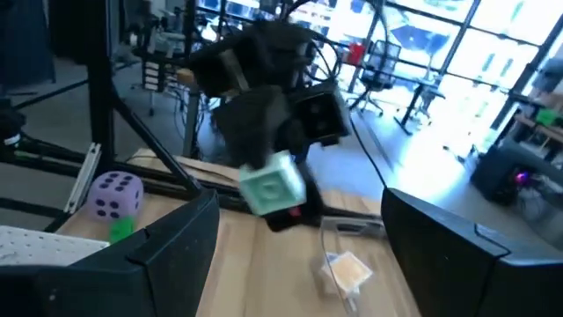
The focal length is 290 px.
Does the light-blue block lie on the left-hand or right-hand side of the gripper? Left.
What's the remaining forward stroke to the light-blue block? 61 mm.
